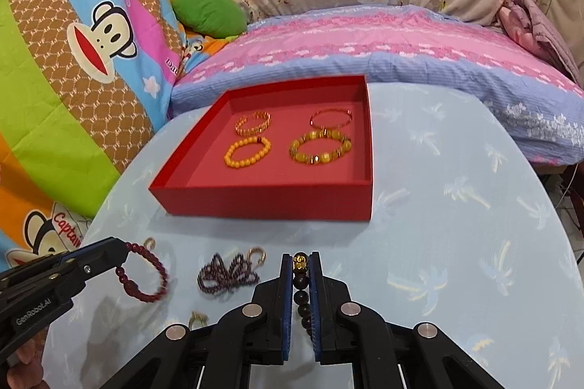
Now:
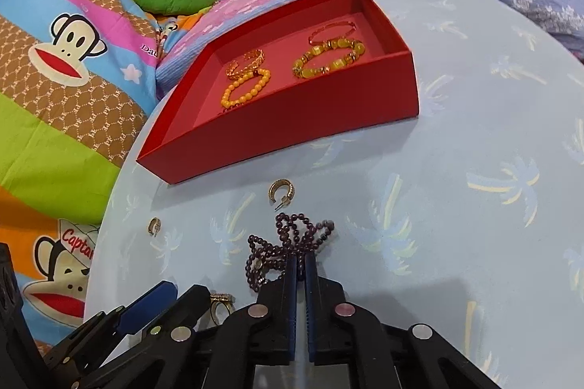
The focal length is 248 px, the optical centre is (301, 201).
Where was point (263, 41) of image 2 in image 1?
[273, 104]
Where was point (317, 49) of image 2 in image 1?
[314, 133]
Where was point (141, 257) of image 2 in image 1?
[131, 266]
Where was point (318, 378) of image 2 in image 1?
[257, 383]
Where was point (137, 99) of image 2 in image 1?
[150, 113]
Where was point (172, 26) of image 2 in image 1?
[198, 45]
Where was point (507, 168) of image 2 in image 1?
[422, 275]
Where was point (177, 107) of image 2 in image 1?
[188, 148]
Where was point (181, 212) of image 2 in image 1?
[175, 241]
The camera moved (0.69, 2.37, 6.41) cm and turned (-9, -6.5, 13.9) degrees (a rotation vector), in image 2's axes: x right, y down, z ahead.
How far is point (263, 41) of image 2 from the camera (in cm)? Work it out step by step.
In image 1: (273, 104)
Lens distortion: too large to triangulate
Depth by eye ≈ 30.9 cm
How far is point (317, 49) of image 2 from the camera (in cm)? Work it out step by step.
In image 1: (314, 133)
Lens distortion: too large to triangulate
Depth by eye ≈ 23.2 cm
